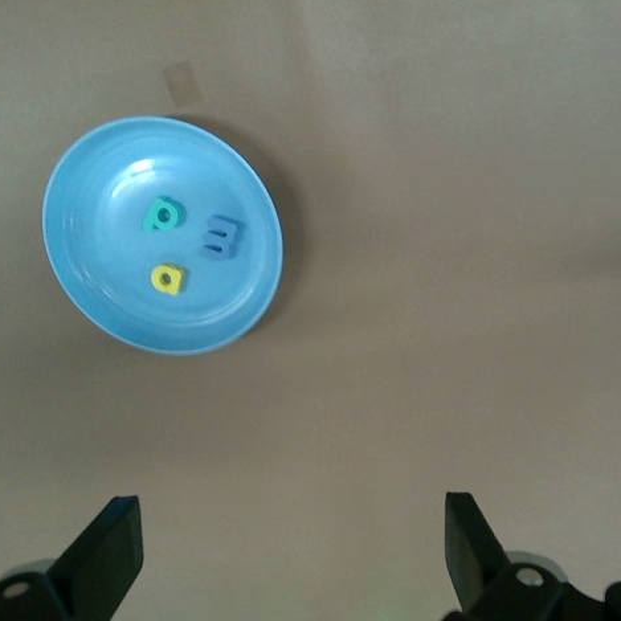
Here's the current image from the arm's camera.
How far does the camera sit from the blue plate at x=86, y=295? Roughly is fine.
Answer: About 0.45 m.
The blue plate at x=86, y=295 sideways from the fingers: how far? Roughly is fine.
Answer: 0.20 m to the left.
Vertical offset of the blue plate at x=86, y=295 w.r.t. gripper axis, end-effector frame. Roughly is fine.
Answer: 0.05 m up.
